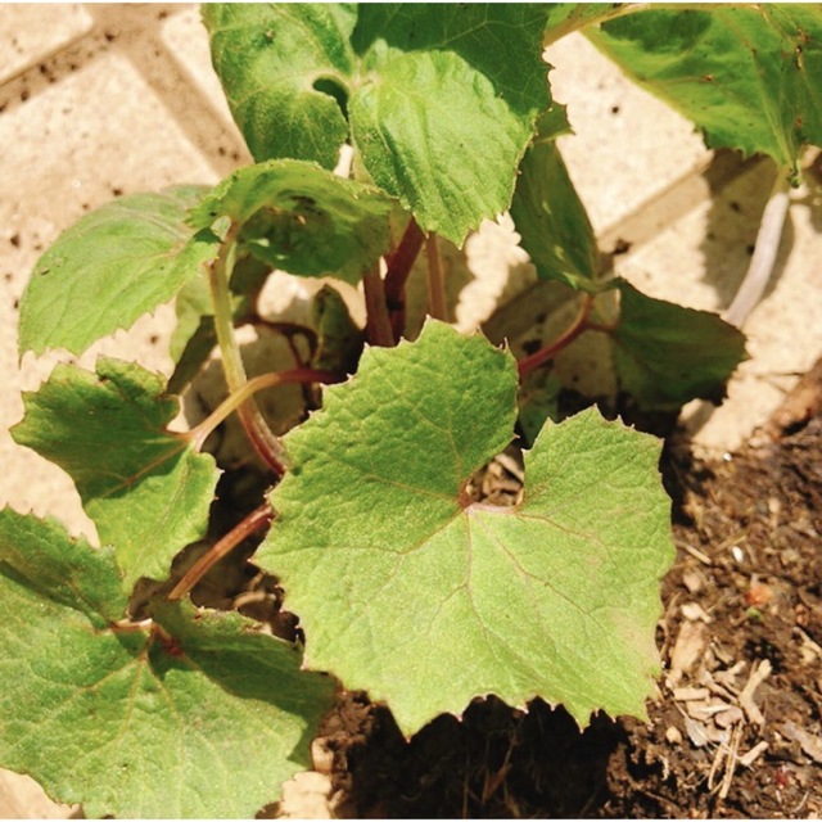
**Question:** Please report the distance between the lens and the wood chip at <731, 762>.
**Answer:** around 18.2 in

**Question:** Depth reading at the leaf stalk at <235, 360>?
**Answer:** around 17.8 in

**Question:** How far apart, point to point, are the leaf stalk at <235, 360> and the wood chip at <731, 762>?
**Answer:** around 6.9 in

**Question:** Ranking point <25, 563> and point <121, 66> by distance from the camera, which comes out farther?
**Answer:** point <121, 66>

